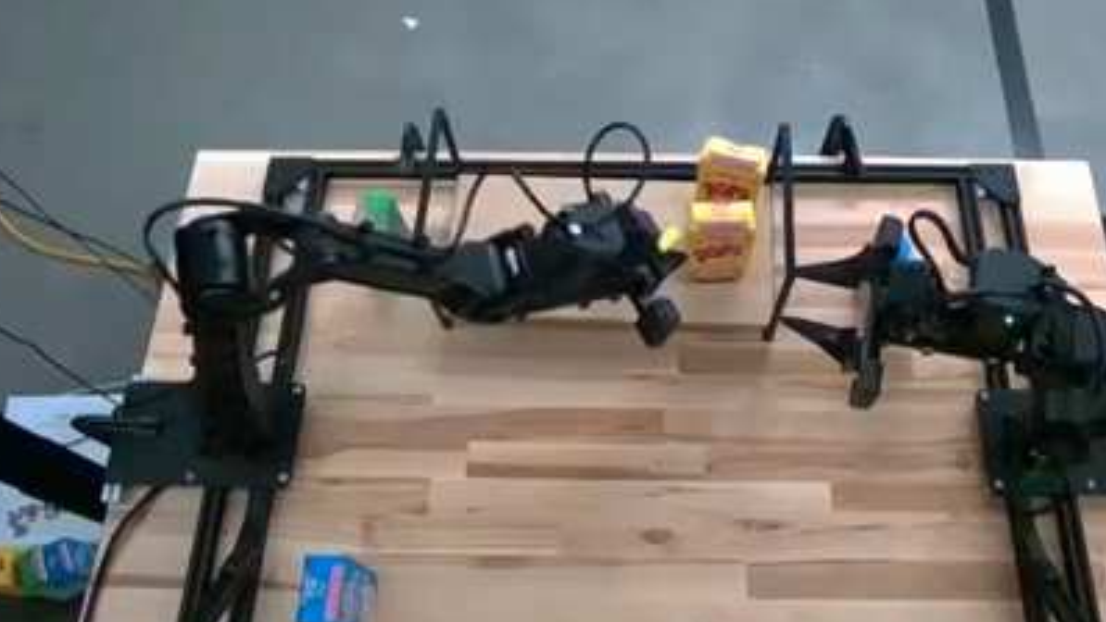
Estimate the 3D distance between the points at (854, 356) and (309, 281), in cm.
48.4
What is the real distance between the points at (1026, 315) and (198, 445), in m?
0.82
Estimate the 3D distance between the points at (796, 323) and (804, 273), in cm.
5.6
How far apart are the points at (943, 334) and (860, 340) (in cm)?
7.3
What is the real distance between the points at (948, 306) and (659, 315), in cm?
28.2
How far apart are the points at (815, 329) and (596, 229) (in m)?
0.23
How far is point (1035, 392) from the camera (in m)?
0.93
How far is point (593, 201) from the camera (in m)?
0.98
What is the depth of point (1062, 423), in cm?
89.2
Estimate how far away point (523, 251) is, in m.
0.87
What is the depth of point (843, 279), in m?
0.86
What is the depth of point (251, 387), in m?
0.92
